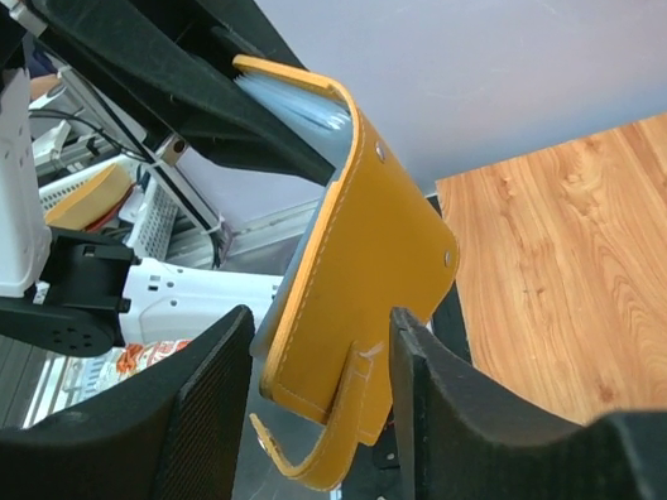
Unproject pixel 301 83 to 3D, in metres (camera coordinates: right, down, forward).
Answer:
(-0.011, -0.055, 0.180)

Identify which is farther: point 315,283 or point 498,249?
point 498,249

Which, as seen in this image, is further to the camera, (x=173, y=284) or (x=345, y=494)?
(x=345, y=494)

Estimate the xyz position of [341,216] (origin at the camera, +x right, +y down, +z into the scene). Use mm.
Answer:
(2, -9, 143)

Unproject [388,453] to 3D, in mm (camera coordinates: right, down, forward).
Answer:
(55, 202, 536)

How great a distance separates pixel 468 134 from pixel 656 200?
0.799 ft

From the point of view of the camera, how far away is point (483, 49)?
64.0cm

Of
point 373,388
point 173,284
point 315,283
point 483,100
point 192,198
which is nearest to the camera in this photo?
point 315,283

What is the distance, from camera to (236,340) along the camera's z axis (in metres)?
0.12

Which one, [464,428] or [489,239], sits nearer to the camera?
[464,428]

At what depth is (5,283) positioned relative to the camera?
402 mm

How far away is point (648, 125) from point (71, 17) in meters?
0.69

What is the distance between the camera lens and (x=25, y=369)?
2.08 metres

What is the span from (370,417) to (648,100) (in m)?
0.70

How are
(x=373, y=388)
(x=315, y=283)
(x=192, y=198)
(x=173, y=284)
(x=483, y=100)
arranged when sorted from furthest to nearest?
(x=192, y=198) → (x=483, y=100) → (x=173, y=284) → (x=373, y=388) → (x=315, y=283)

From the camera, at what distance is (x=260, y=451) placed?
1.978 feet

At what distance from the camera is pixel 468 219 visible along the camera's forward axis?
2.260ft

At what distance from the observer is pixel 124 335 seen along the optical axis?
18.03 inches

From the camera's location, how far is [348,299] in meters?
0.15

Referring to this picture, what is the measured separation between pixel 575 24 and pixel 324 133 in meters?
0.57

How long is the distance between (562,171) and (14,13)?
0.63m

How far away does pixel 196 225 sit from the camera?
2.635 ft

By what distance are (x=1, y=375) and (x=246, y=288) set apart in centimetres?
208.9
